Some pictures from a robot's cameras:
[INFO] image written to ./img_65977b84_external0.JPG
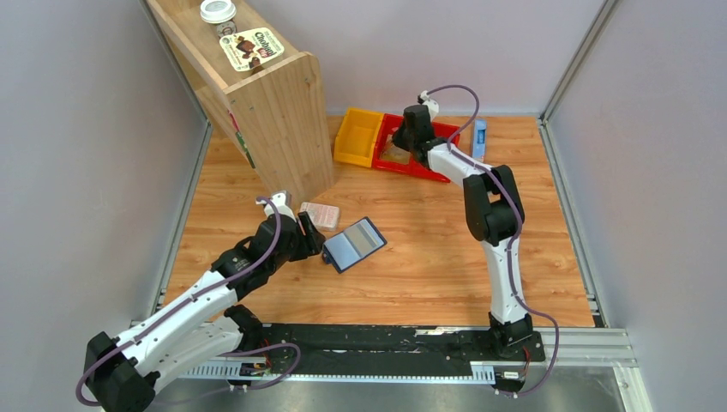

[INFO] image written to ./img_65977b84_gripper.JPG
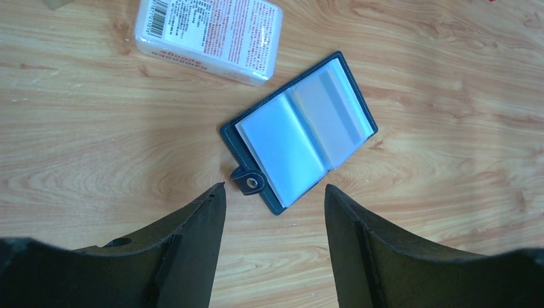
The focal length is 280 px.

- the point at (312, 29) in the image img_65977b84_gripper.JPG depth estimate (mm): 289
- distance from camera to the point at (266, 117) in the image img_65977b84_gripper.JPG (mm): 258
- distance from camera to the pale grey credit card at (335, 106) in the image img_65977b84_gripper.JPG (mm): 290
